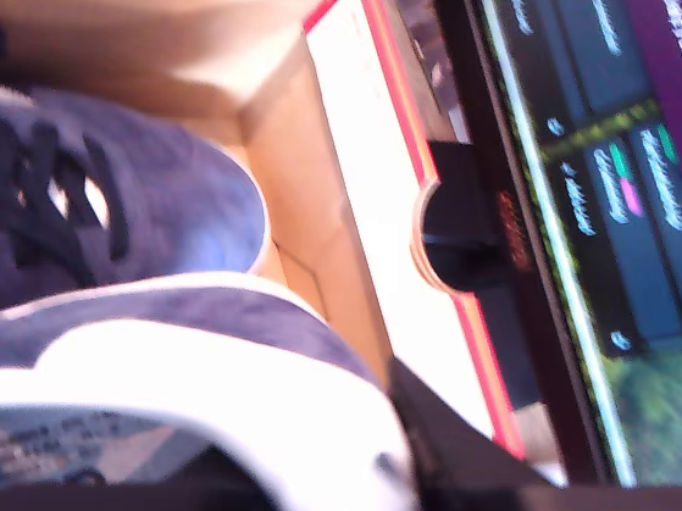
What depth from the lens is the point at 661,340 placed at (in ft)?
0.62

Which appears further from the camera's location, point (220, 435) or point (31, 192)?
point (31, 192)

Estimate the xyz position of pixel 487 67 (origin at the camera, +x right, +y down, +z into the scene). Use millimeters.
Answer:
(59, -76, 223)

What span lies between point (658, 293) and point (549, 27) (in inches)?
4.17

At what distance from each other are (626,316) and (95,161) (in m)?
0.18

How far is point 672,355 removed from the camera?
7.39 inches

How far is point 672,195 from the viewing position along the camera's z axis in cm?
18.5

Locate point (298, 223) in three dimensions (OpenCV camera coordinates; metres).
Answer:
(-0.021, -0.016, 0.273)

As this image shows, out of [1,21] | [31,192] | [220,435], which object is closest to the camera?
[220,435]

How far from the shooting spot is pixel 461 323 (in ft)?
0.64

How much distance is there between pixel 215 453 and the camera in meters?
0.09

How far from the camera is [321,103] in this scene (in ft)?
0.79

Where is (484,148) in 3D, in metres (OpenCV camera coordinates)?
(0.057, -0.043, 0.221)

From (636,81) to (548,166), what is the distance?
0.04 meters

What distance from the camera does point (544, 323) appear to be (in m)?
0.21

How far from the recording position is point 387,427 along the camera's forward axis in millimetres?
85

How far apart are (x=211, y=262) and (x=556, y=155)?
134 millimetres

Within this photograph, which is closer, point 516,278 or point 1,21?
point 1,21

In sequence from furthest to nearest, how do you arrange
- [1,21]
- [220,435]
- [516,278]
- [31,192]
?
[516,278] > [1,21] > [31,192] > [220,435]

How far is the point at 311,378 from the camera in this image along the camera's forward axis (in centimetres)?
8.4

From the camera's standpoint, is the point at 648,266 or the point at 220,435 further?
the point at 648,266

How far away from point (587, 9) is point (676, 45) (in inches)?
1.38

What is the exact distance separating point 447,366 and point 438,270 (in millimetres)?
35
